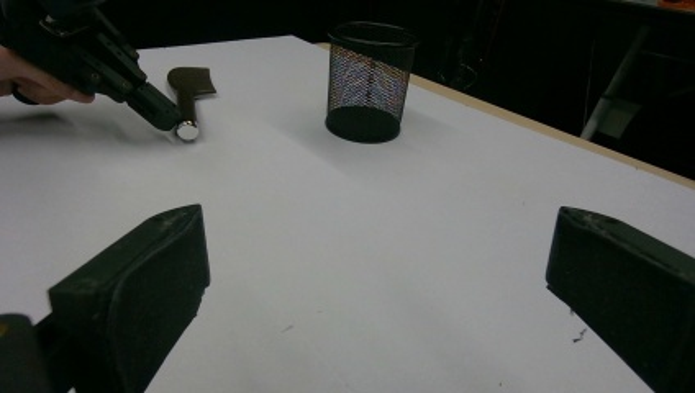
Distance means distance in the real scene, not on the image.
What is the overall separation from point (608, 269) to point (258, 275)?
18.0 cm

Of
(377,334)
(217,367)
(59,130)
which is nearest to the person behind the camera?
(217,367)

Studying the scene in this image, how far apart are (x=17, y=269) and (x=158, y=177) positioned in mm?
107

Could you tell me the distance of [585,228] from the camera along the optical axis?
7.8 cm

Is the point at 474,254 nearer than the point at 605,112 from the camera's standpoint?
Yes

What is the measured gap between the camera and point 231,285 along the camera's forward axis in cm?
20.6

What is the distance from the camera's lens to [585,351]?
19.1 centimetres

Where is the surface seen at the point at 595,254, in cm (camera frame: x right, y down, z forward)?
(5.4, 1.2, 7.6)

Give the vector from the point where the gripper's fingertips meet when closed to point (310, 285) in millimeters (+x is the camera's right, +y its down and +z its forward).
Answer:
(-30, 45, 99)

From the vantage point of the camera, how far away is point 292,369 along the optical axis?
0.170 m

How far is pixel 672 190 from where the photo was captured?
338mm

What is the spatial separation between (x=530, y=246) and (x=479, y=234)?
1.43 inches

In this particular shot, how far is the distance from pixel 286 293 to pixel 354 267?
47 mm

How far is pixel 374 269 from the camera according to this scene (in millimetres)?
226

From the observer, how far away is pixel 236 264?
220mm

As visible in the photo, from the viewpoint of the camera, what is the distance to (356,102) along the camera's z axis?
0.341m

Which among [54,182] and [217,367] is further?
[54,182]

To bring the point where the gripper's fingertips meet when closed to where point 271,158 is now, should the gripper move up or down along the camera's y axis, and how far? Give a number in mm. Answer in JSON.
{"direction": "up", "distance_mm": 44}

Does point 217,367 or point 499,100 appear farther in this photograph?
point 499,100

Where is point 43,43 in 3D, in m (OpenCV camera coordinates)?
(-0.238, -0.121, 0.278)

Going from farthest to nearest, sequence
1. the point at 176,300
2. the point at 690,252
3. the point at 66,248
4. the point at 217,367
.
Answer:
the point at 690,252
the point at 66,248
the point at 217,367
the point at 176,300

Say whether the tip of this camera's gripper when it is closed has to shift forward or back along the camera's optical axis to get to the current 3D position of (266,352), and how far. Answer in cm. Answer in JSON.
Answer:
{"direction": "forward", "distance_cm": 6.3}

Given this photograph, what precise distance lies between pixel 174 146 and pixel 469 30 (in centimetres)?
184.1

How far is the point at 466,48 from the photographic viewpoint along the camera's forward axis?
1.831 metres

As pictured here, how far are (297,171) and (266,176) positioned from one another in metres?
0.027

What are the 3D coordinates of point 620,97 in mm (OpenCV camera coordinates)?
(1079, -393, 1386)

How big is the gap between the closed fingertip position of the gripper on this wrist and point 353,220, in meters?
0.151
